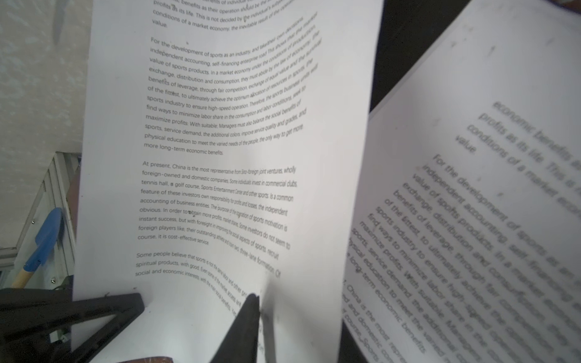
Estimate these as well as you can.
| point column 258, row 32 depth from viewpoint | 12.7 cm |
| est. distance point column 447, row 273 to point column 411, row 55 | 10.0 cm |
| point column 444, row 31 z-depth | 10.1 cm |
